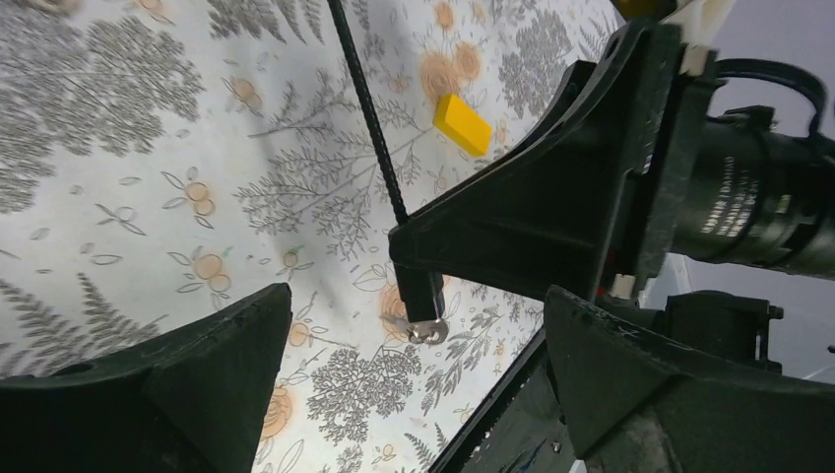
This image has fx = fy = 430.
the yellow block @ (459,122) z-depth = 316 millimetres
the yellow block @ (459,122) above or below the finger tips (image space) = above
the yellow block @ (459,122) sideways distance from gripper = 32 millimetres right
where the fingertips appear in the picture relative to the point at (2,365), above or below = above
